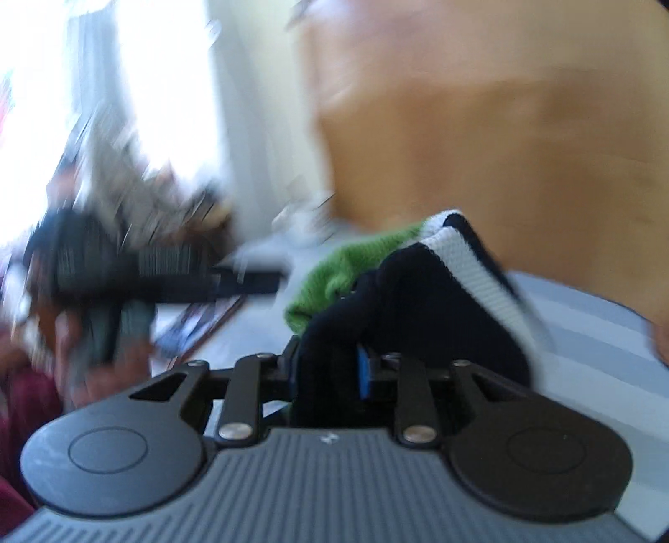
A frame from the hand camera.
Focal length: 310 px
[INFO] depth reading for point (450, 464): 4.8 cm
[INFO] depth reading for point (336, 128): 53.4 cm
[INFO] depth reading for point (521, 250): 36.5 cm
